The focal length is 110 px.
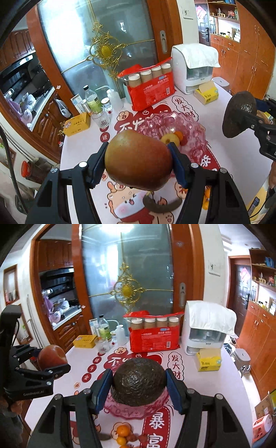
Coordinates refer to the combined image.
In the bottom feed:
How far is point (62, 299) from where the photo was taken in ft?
4.513

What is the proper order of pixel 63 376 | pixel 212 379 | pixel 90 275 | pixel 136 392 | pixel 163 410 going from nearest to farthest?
pixel 136 392 < pixel 163 410 < pixel 212 379 < pixel 63 376 < pixel 90 275

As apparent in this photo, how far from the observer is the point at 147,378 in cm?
9.7

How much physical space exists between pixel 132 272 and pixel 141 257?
0.119 metres

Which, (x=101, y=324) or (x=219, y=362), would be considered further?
(x=101, y=324)

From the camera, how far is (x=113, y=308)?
717 millimetres

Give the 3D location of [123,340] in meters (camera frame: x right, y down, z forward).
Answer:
(-0.099, -0.012, 0.688)

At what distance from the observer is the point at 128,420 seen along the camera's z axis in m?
0.309

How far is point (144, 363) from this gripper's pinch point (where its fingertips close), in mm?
26

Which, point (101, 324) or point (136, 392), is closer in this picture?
point (136, 392)

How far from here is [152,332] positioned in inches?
21.54

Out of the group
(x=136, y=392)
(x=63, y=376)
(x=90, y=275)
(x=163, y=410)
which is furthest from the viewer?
(x=90, y=275)

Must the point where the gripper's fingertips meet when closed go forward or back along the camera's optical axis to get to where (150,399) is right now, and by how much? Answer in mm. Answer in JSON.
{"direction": "back", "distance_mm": 32}

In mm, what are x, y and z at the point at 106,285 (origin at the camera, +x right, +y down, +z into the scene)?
(-223, -391, 621)

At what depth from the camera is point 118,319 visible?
760 mm

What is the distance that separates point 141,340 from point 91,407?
511mm

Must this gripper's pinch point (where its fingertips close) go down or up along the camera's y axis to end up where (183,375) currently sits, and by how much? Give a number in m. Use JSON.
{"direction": "down", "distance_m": 0.122}

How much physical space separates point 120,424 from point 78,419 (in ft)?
1.163

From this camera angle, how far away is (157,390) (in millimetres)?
99

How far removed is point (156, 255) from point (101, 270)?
371 mm

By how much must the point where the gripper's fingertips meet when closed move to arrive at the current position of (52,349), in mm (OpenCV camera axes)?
(-157, -23, 15)

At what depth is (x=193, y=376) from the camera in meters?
0.441

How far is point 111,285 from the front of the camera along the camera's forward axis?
2.023 feet

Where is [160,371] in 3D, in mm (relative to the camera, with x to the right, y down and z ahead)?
(23, 31, 107)

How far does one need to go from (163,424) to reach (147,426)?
5.9 cm

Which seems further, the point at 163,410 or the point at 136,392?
the point at 163,410

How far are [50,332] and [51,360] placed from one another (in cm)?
131.8
